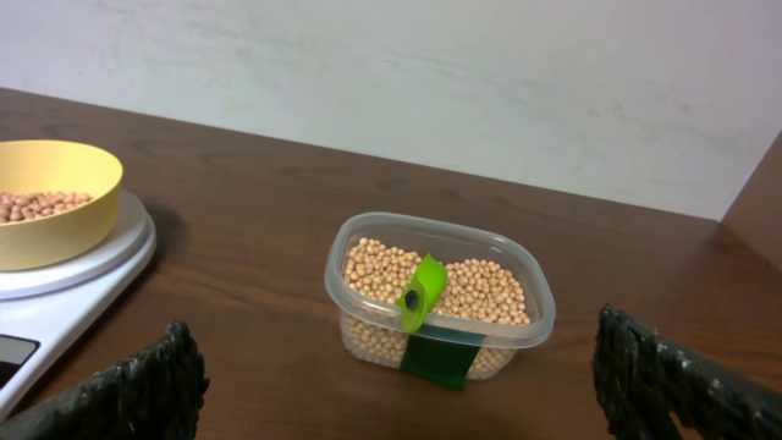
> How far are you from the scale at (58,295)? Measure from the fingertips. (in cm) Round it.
roughly 28 cm
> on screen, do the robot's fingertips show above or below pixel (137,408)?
above
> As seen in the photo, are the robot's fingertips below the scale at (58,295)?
yes
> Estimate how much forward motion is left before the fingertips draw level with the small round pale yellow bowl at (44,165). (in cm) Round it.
roughly 22 cm
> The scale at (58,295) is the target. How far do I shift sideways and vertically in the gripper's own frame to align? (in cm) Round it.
left 22 cm and down 9 cm
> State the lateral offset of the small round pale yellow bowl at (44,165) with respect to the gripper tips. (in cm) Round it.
left 27 cm
